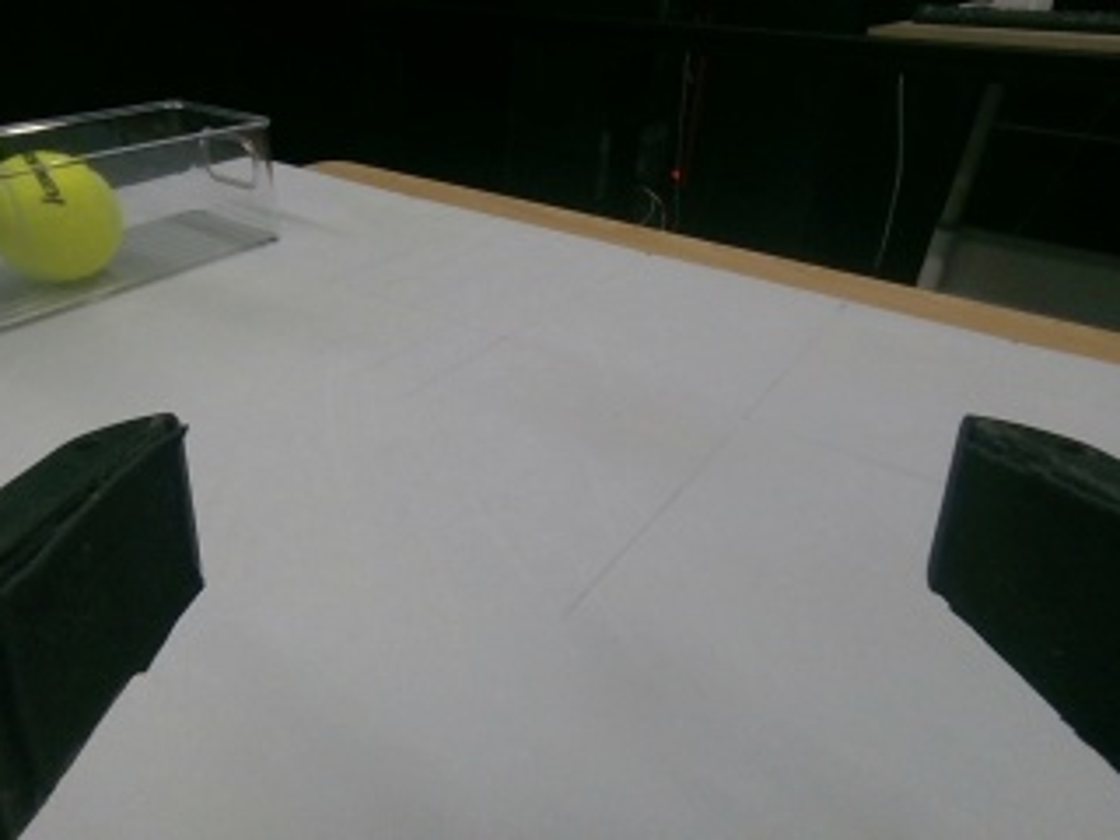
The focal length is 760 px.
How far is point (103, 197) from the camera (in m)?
0.382
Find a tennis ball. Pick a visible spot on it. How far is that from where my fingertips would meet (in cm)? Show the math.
Where the fingertips would meet: at (559, 464), depth ≈ 11.2 cm
Tennis ball: at (50, 201), depth ≈ 36.3 cm
Forward = object depth − fingertip depth = 36.3 − 11.2 = 25.1 cm
Right of the fingertips ≈ -22.4 cm
Down from the fingertips ≈ -11.1 cm
Total distance = √(forward² + right² + down²) = √(25.1² + (-22.4)² + (-11.1)²) = 35.4 cm
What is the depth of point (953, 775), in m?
0.174
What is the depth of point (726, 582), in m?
0.226
